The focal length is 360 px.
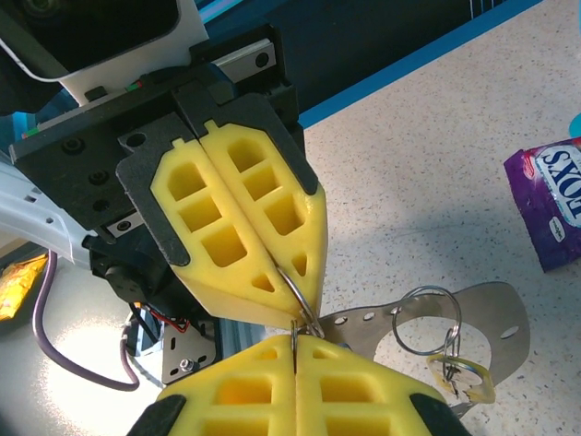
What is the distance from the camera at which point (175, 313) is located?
40.5 cm

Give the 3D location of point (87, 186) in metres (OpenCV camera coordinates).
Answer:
(-0.071, -0.011, 0.125)

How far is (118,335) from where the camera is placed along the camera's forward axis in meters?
0.472

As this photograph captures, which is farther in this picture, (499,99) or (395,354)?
(499,99)

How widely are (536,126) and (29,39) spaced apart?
461mm

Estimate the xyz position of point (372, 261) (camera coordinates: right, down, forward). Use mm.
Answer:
(85, 45, 376)

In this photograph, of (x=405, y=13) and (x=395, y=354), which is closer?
(x=395, y=354)

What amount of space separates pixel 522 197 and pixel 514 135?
0.101 meters

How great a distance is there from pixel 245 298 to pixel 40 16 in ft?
0.289

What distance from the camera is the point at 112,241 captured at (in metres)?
0.156

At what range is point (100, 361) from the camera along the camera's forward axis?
1.496 feet

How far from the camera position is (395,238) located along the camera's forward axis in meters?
0.383

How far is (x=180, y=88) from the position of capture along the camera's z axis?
123mm

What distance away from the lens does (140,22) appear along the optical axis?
4.01 inches

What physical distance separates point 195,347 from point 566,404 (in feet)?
1.069

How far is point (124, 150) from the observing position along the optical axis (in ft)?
0.393

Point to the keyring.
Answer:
[299, 291]

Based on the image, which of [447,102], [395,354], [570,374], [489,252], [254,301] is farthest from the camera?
[447,102]
